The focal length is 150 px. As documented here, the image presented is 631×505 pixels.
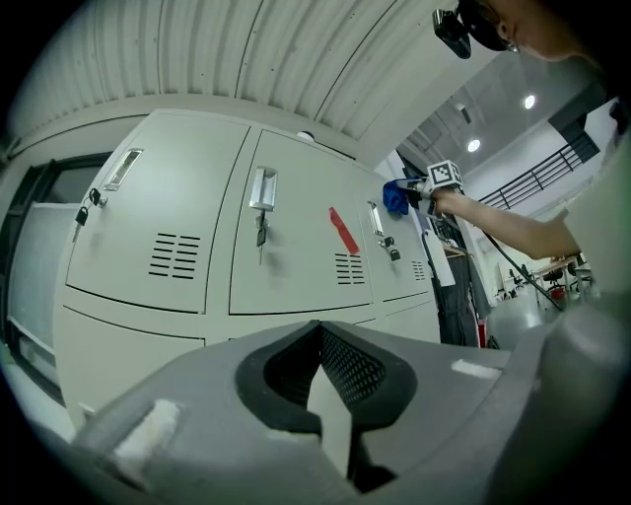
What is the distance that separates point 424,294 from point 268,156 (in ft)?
1.85

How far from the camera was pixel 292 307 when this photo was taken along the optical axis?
8.19 inches

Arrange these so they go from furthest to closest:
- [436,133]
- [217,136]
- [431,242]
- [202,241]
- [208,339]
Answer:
[436,133] → [431,242] → [217,136] → [202,241] → [208,339]

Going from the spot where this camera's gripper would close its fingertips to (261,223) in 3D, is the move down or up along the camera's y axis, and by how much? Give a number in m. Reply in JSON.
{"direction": "up", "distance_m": 0.093}

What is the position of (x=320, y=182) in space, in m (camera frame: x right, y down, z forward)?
(0.008, -0.158, 0.329)

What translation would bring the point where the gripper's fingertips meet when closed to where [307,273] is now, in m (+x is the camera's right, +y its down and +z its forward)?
(-0.025, -0.016, 0.128)

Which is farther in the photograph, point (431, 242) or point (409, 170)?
point (409, 170)

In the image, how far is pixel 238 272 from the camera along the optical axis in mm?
188

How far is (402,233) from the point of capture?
437mm

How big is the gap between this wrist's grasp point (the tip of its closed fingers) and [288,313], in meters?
0.11

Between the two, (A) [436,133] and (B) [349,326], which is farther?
(A) [436,133]

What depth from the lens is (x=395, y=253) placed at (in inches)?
12.56

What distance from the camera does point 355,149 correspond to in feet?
4.34

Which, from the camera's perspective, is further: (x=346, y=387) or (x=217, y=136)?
(x=217, y=136)

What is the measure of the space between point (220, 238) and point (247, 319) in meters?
0.12

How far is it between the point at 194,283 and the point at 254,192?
17.1cm

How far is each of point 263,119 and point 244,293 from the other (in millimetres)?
1352

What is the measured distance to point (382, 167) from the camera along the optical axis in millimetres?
1625

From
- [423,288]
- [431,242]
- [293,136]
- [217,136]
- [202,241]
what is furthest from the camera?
[431,242]

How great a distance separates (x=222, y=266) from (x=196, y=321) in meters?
0.08

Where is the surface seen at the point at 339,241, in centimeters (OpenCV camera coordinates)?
(4.5, -1.9, 29.5)

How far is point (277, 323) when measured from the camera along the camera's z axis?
0.19 metres

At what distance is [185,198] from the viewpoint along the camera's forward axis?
178mm

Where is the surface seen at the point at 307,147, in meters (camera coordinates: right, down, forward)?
(-0.028, -0.280, 0.356)

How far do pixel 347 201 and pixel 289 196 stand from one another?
0.15 metres

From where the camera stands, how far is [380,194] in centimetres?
45.1

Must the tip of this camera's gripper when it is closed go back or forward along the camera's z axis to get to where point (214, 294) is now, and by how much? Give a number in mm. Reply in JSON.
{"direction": "forward", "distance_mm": 54}
